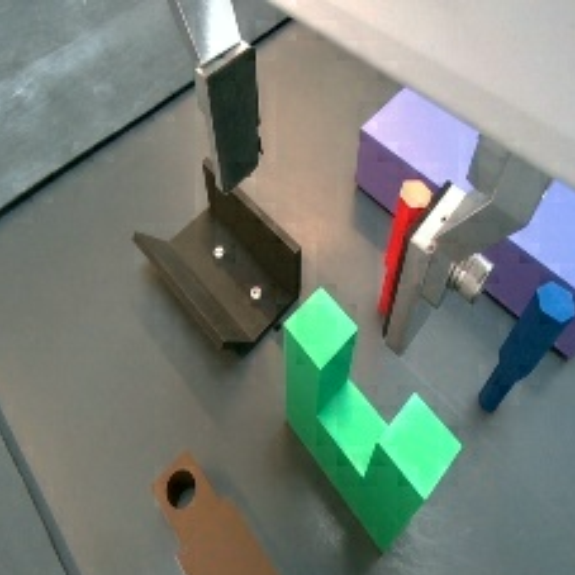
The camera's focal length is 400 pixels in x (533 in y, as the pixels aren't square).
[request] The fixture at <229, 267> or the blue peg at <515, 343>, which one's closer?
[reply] the blue peg
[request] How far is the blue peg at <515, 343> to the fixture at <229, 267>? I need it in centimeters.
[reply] approx. 23.5 cm
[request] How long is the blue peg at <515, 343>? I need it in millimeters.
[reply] approx. 99 mm
